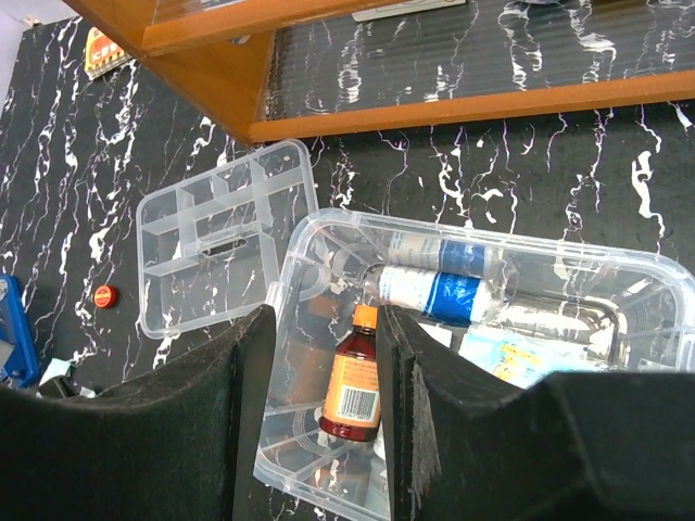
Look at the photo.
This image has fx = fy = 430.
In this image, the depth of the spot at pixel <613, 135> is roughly 13.0 inches.
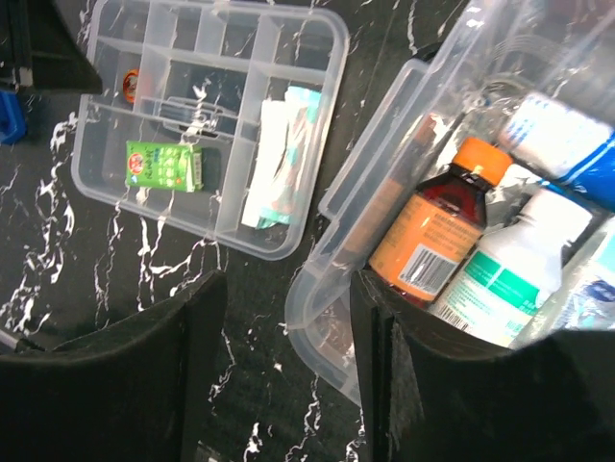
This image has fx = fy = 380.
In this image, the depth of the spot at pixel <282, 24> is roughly 10.3 inches.
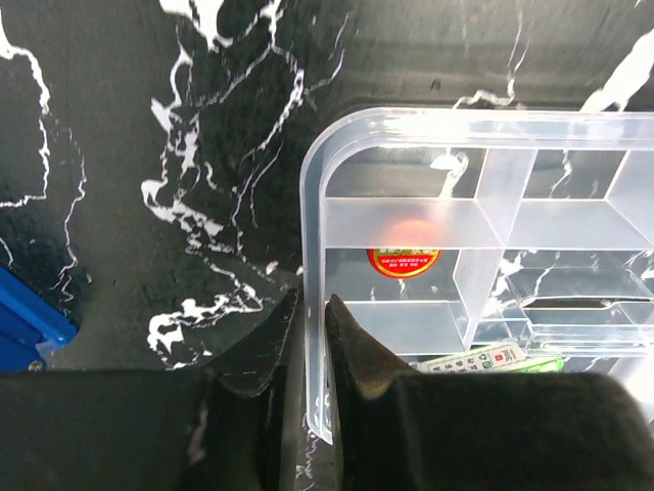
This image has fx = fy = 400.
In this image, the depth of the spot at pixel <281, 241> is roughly 6.0 inches.
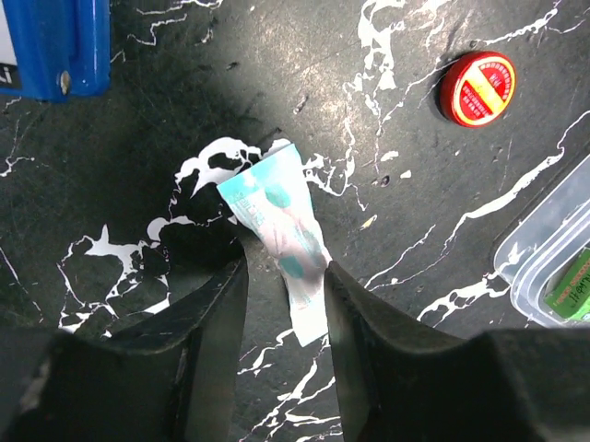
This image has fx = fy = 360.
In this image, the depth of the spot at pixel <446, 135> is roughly 5.5 inches.
